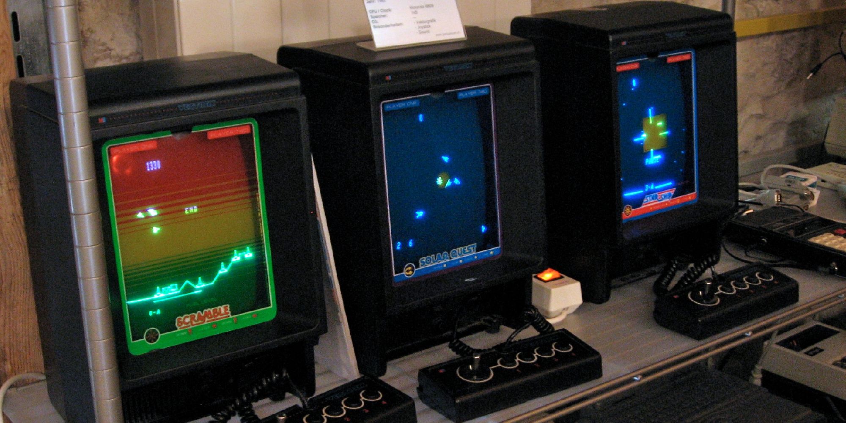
The white electronic device @ (555, 294) — how wide is it in reality? Report lengths in m.

0.05 metres

